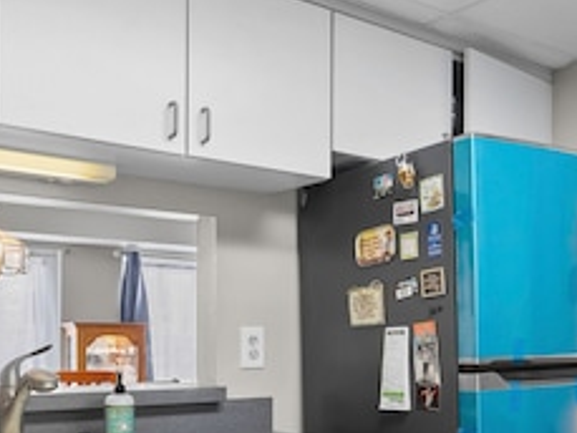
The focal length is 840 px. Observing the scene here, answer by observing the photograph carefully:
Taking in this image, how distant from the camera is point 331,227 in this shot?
2453 millimetres

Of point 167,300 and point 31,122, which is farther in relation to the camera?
point 167,300

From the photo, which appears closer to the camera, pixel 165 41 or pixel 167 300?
pixel 165 41

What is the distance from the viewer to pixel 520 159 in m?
2.07

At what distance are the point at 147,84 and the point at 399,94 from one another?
2.59 ft

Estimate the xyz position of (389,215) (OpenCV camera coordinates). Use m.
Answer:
(0.27, 0.00, 2.22)

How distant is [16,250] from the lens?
4.26 m

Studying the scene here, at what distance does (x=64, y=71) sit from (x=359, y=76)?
2.73 ft

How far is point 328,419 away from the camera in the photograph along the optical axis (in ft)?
7.85

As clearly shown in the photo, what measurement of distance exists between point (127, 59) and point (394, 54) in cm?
83

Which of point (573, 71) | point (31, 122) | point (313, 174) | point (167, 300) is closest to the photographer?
point (31, 122)

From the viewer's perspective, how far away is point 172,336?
7.61 meters

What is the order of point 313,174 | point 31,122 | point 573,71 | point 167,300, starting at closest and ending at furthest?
point 31,122 → point 313,174 → point 573,71 → point 167,300

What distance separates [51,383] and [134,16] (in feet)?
2.85

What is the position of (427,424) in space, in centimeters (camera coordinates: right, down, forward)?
(35, 52, 204)

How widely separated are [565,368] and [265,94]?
1062 mm

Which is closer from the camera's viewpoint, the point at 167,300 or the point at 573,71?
the point at 573,71

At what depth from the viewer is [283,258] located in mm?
2574

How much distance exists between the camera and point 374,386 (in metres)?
2.22

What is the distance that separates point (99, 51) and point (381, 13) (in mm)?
878

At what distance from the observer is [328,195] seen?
2.47 meters

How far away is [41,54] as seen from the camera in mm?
1916

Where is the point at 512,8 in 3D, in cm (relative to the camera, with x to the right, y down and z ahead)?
(64, -59, 239)
